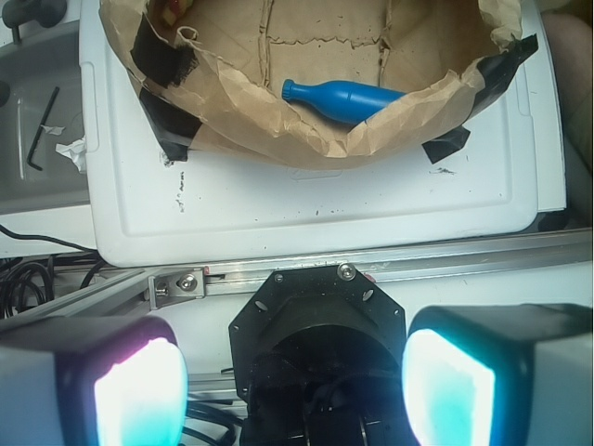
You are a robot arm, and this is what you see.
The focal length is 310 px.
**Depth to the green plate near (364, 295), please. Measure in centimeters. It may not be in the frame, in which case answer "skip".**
skip

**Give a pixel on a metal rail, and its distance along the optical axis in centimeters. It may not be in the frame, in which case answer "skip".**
(370, 265), 31.3 cm

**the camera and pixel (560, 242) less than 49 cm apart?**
Yes.

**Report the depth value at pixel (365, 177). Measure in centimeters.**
31.2 cm.

